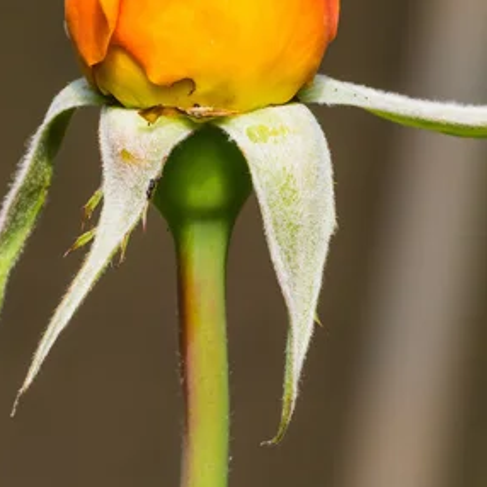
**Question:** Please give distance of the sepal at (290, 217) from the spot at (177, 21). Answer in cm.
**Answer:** 2.4 centimetres

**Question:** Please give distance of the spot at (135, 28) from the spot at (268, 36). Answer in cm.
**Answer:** 1.4 centimetres

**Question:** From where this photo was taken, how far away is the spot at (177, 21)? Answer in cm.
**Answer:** 23.0 centimetres

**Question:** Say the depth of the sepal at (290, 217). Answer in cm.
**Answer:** 22.9 centimetres

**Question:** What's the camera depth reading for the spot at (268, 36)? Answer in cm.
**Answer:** 23.0 centimetres

